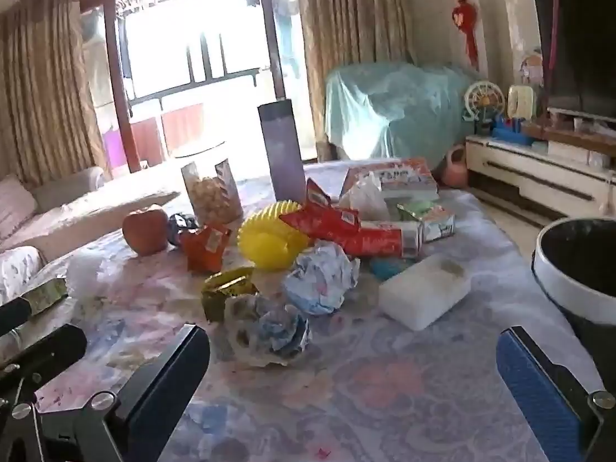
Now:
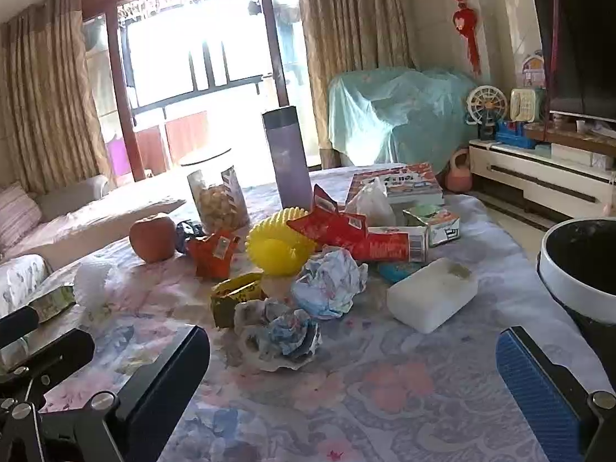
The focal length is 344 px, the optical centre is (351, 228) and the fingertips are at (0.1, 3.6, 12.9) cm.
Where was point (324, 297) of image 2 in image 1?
[315, 293]
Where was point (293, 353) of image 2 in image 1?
[283, 349]
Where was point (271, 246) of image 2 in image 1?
[263, 240]
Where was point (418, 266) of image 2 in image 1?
[411, 262]
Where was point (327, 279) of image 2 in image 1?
[318, 274]
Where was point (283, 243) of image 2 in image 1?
[275, 237]
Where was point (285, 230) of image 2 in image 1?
[278, 223]
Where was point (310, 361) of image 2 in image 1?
[300, 357]
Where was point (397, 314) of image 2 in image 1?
[389, 310]
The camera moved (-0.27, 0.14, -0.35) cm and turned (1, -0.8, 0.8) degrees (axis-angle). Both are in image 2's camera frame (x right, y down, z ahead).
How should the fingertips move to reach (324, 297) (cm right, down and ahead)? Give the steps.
In image 1: (315, 293)
Lens distortion: small
Corrected for the turn = (315, 293) rotated by (-1, 0.8, -0.8) degrees = (321, 300)
Shift in x = 321 − 324 = -3 px, too small to triangulate
Estimated depth ≈ 29.8 cm
Right of the camera = (x − centre x) × depth ÷ focal length = (324 − 351) × 29.8 ÷ 344 = -2.3 cm
Down from the camera = (y − centre y) × depth ÷ focal length = (297 − 228) × 29.8 ÷ 344 = 6.0 cm
Offset = (right, down, depth) − fingertips = (-2.3, 6.0, 29.8) − (0.1, 3.6, 12.9) = (-2.4, 2.4, 16.9) cm
Would the fingertips close on that exact spot? no
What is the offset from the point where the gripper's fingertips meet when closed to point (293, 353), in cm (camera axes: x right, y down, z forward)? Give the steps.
In image 1: (283, 349)
Lens distortion: small
Corrected for the turn = (283, 349) rotated by (-1, 0.8, -0.8) degrees = (289, 356)
Shift in x = 289 − 293 = -4 px, too small to triangulate
Estimated depth ≈ 25.8 cm
Right of the camera ≈ -4.6 cm
Down from the camera ≈ 9.9 cm
Offset = (right, down, depth) − fingertips = (-4.6, 9.9, 25.8) − (0.1, 3.6, 12.9) = (-4.7, 6.3, 12.9) cm
Would the fingertips close on that exact spot? no
